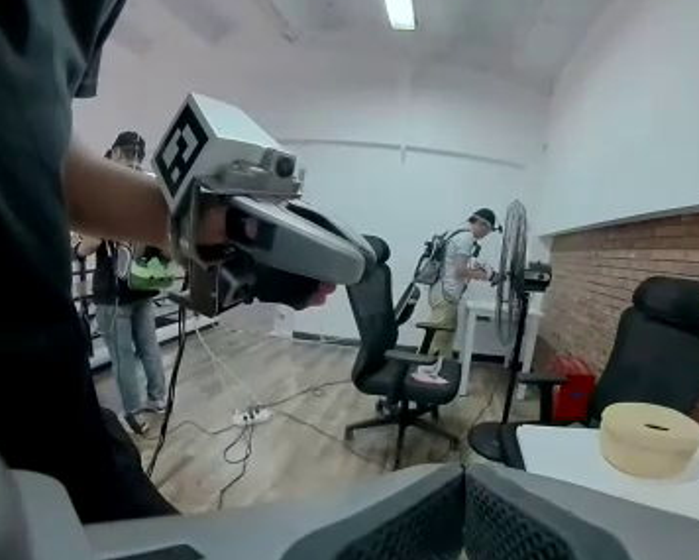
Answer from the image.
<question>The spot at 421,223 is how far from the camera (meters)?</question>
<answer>2.918 m</answer>
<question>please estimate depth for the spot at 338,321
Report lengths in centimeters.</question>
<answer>335.3 cm</answer>
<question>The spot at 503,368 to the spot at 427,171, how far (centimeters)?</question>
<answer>214.6 cm</answer>
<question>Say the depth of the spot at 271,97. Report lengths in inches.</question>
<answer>135.9 in</answer>
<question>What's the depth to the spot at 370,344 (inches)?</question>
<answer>59.0 in</answer>
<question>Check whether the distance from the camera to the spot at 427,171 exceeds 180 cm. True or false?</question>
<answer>true</answer>
